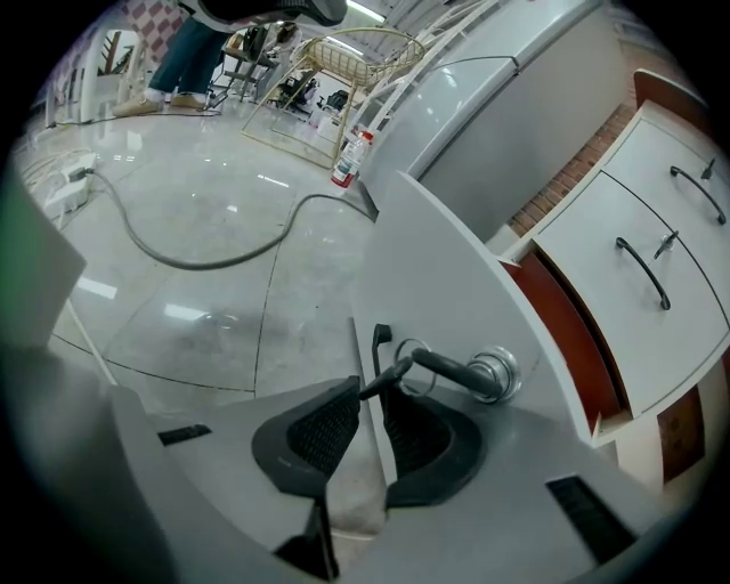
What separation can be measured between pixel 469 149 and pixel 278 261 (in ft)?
1.882

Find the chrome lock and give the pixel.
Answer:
[493, 372]

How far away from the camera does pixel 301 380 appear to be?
16.9cm

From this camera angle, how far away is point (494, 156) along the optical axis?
385 mm

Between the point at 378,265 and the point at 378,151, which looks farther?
the point at 378,151

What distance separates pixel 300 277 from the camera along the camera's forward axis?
0.253m

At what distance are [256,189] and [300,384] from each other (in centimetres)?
40.4

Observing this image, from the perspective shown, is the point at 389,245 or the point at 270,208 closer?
the point at 389,245

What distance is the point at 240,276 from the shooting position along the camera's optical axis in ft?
0.640

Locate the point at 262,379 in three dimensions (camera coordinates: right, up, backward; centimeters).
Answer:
(-10.5, -9.0, -14.7)

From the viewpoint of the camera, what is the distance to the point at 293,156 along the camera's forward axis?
1.889ft

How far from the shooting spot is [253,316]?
17.9 centimetres

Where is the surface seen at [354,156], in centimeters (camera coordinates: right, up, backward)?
(-3.9, 41.4, -45.5)

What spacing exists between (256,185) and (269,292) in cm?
30.6

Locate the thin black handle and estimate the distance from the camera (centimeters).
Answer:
[380, 338], 13.9 centimeters

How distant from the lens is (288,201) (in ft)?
1.172

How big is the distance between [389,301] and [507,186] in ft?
2.363

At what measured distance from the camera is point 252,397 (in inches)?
5.16

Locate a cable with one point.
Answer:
(197, 266)

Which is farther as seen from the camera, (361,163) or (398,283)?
(361,163)
